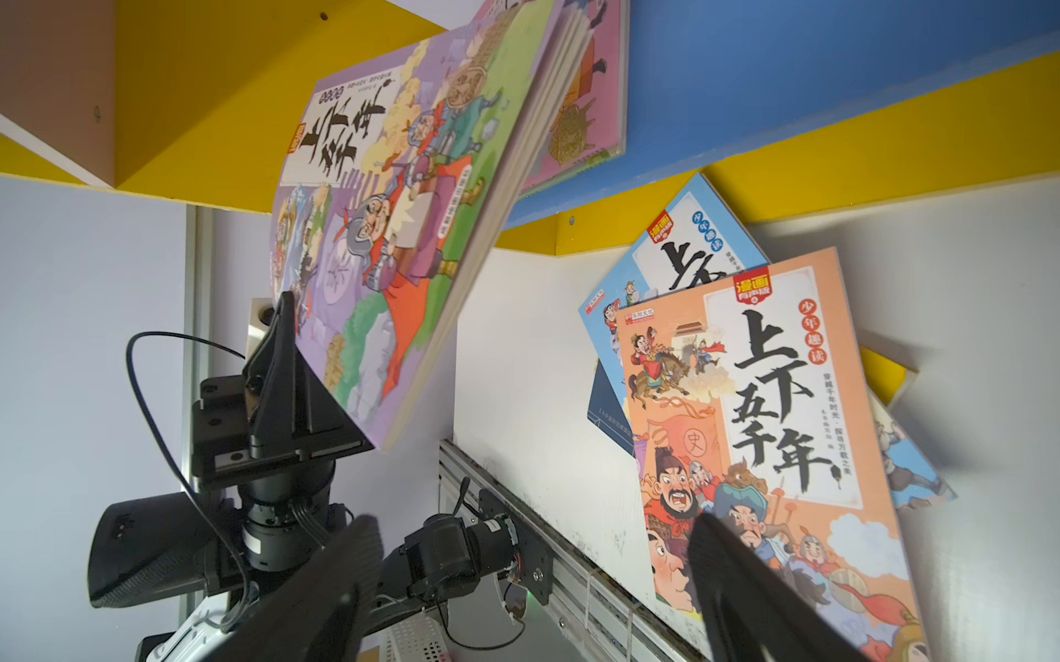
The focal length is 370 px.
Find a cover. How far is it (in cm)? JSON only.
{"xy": [756, 431], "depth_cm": 25.8}
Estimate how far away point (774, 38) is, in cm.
14.0
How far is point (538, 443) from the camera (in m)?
0.506
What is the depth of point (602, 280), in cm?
38.6
